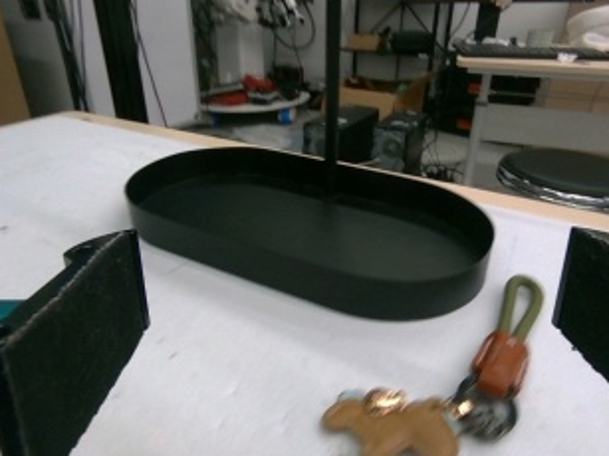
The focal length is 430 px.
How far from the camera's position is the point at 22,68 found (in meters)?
2.004

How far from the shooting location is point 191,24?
7.689 ft

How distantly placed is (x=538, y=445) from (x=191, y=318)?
0.607ft

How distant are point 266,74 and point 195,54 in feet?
2.357

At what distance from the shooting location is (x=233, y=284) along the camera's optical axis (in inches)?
11.17

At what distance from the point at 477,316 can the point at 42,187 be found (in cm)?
40.3

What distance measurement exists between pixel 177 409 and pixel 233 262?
0.351 feet

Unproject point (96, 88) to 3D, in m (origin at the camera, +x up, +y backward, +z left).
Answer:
(0.602, -1.842, 0.895)

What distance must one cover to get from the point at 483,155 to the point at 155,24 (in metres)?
1.723

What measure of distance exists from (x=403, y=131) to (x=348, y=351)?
1570 millimetres

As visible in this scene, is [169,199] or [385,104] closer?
[169,199]

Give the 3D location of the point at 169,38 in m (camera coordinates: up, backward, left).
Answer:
(1.002, -2.268, 0.712)

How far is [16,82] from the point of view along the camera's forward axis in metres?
1.799

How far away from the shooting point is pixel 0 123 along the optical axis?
178.8 cm

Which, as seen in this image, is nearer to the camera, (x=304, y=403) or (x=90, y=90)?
(x=304, y=403)

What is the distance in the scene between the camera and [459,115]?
8.468 feet

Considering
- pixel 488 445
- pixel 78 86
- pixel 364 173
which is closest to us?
pixel 488 445

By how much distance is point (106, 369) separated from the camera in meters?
0.075

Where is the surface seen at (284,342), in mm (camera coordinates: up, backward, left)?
(-63, -238, 11)

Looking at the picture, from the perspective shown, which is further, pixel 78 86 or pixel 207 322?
pixel 78 86

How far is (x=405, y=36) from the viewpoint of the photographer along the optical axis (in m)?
2.677

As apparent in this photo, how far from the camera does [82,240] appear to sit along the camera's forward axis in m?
0.329

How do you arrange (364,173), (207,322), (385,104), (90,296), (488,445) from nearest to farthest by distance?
(90,296)
(488,445)
(207,322)
(364,173)
(385,104)
